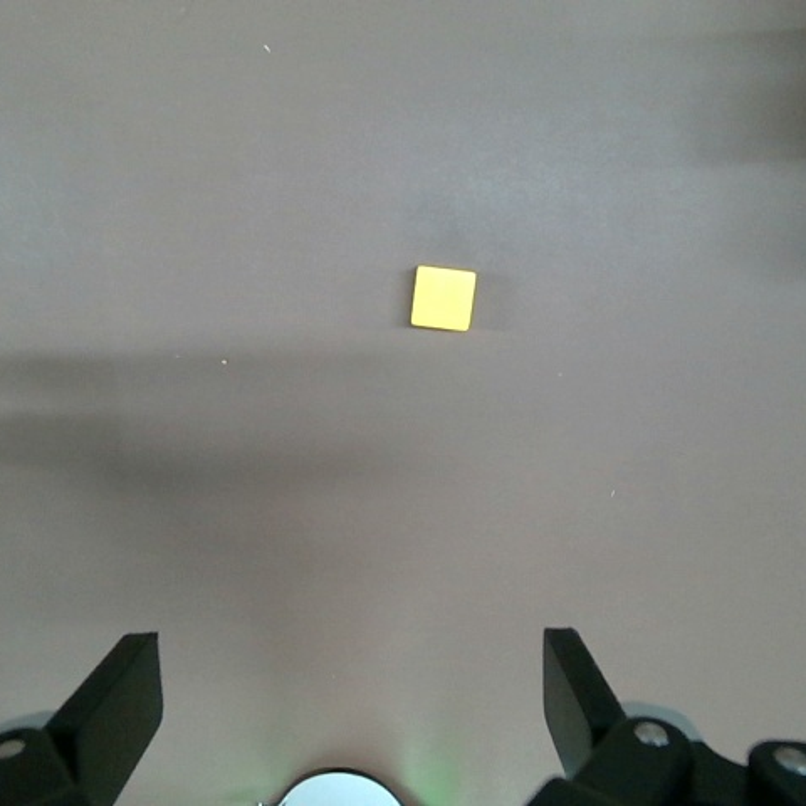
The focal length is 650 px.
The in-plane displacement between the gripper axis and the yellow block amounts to 5.5cm to the right and 10.9cm up.
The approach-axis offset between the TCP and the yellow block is 40.2cm.
